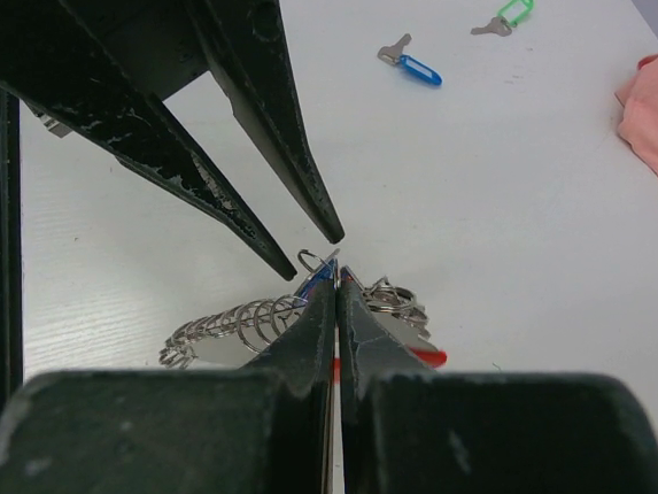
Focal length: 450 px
[request] Give me the depth of the surface at 154,323. Give it in m. Return JSON.
[reply] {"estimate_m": 0.297}
[request] Depth estimate for the surface at 642,273, please. Give it in m. Return JSON.
[reply] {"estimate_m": 0.386}
[request] In this picture, how far from the camera is the surface at 100,292? Give it in m. Return JSON.
[reply] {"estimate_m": 0.299}
[request] How far back from the lens is the surface at 601,87? Give it in m. Return JSON.
[reply] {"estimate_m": 0.476}
[request] Guess how far the surface at 601,130 is from the lens. Give it in m. Return JSON.
[reply] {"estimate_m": 0.449}
[request] I need the actual distance from the surface at 642,273 to the surface at 154,323, not the on-screen one. Give it in m. Return JSON.
[reply] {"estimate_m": 0.403}
[request] Tell me the distance from the camera to the surface at 471,288. Give it in m. Return JSON.
[reply] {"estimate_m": 0.349}
[request] Judging from the image, how far is the surface at 100,292 from the surface at 471,288? Give it in m. Return JSON.
[reply] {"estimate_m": 0.267}
